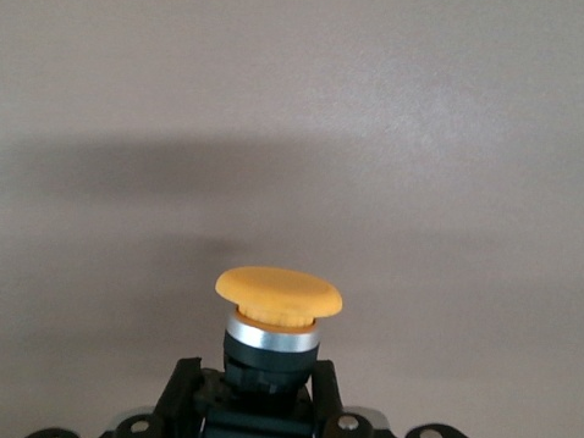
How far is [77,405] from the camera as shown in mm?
250

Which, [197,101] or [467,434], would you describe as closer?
[197,101]

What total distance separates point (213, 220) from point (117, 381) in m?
0.10

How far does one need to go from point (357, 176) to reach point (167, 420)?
0.15 meters

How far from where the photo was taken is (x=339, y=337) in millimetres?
245

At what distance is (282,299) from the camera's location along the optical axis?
135mm

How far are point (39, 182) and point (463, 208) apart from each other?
211 millimetres

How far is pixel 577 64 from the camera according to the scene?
8.84 inches

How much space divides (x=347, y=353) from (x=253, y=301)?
0.417ft

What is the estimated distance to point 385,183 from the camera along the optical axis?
23.3 centimetres

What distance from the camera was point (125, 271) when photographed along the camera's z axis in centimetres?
23.9

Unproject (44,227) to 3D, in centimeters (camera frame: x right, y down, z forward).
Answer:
(-12.4, 0.4, 23.5)

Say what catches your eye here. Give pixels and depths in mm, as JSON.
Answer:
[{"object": "button", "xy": [273, 328], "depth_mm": 134}]

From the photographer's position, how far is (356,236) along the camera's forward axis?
0.777 ft

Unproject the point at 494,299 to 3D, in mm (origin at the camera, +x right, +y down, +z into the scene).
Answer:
(104, 41, 243)

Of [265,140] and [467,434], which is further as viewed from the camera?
[467,434]

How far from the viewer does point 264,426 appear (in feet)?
0.43
